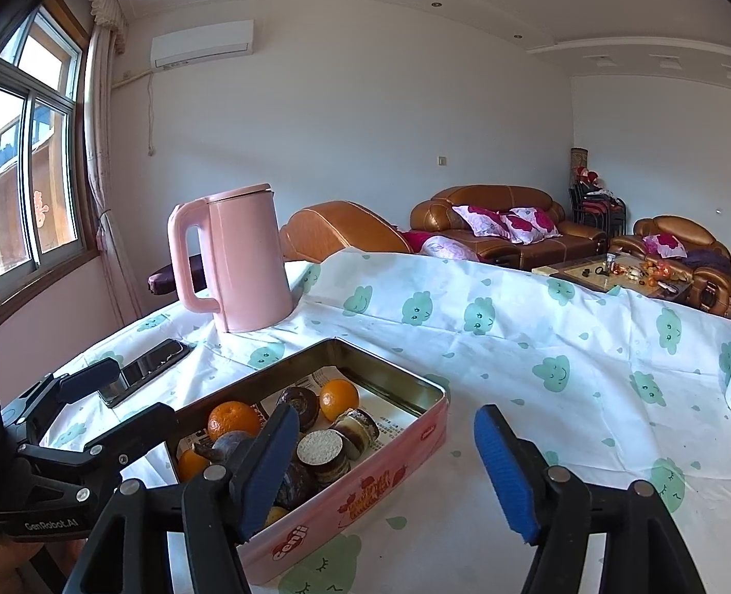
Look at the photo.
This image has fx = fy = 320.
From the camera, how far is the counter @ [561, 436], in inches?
8.3 in
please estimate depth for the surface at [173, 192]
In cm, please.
192.9 cm
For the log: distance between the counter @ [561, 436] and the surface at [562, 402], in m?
0.049 m
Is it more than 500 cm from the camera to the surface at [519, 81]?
No
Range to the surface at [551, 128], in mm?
3222 mm
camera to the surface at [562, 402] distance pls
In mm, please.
250 mm
